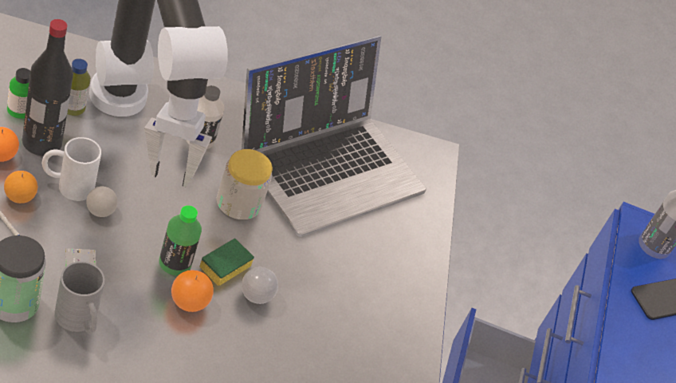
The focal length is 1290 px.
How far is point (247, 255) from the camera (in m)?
2.393
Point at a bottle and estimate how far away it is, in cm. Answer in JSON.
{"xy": [48, 95], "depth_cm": 234.4}
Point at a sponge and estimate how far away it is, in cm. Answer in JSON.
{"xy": [226, 262], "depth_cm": 237.0}
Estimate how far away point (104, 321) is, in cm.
224.7
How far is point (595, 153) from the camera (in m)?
3.927
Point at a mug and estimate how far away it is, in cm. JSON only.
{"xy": [77, 306], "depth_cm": 216.5}
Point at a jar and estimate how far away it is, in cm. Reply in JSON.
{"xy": [21, 278], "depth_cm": 211.0}
